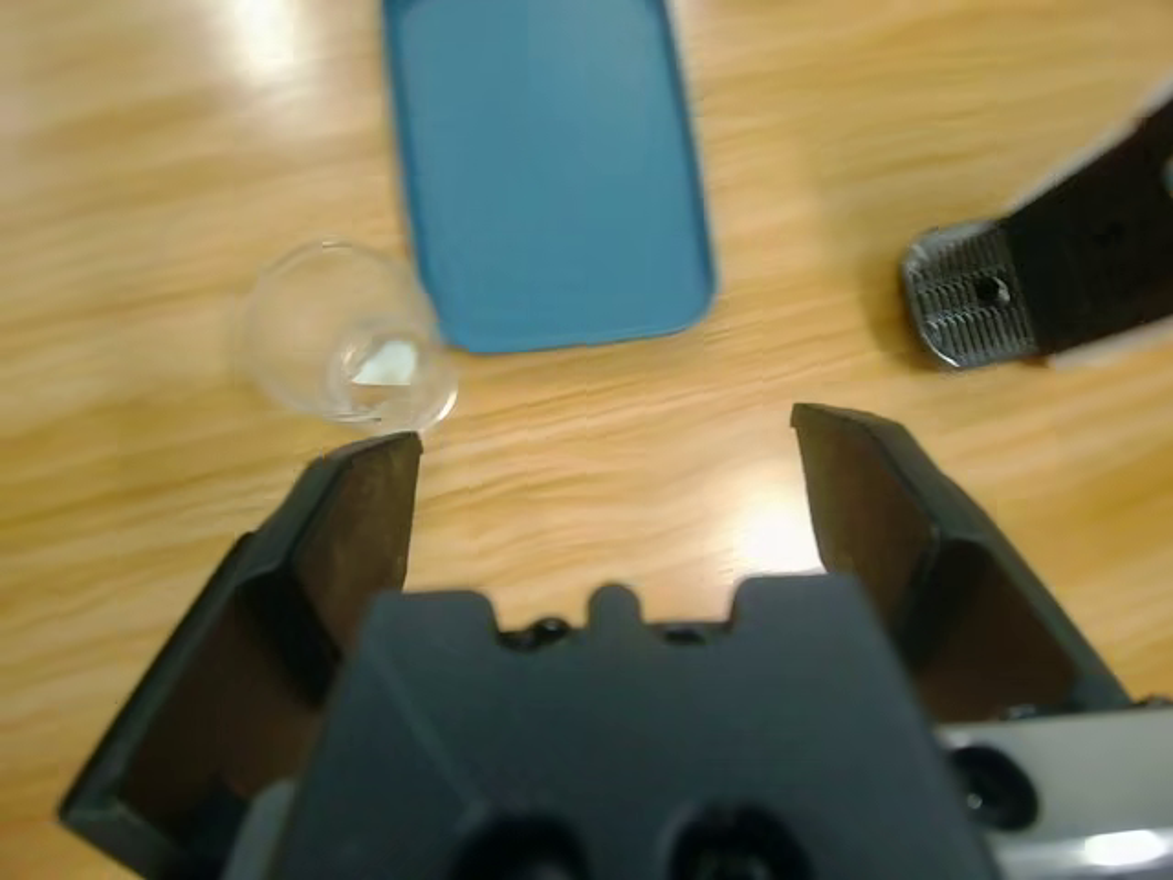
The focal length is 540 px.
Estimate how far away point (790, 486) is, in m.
0.322
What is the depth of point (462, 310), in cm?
30.6
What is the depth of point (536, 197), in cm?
31.6
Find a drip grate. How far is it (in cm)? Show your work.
Position in the image: (972, 312)
Endpoints: (943, 230), (985, 363)
Size in the image = sqrt((985 - 943)**2 + (363 - 230)**2) = 139 px
Real size ~ 8.3 cm
Depth = focal length * real size / size in the image = 540 * 8.3 / 139 = 32.2 cm
